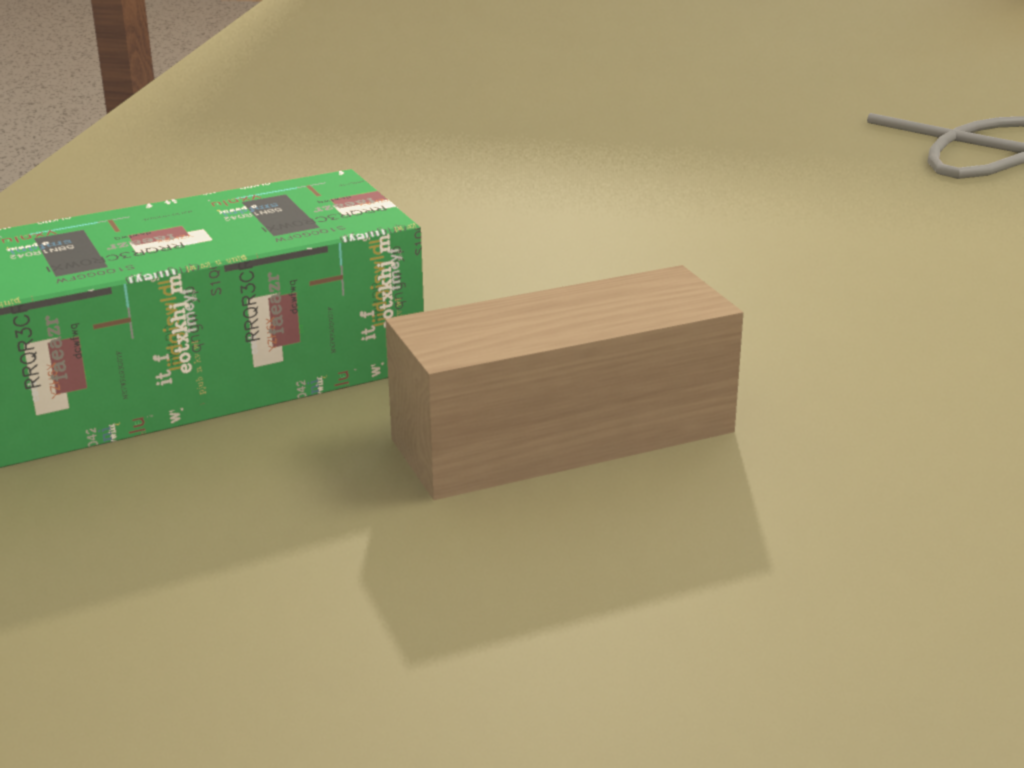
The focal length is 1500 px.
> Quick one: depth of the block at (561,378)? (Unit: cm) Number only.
34.2
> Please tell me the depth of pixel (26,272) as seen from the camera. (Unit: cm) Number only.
35.4
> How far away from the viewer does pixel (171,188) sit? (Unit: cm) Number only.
52.0
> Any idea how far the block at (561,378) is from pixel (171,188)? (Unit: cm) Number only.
23.0
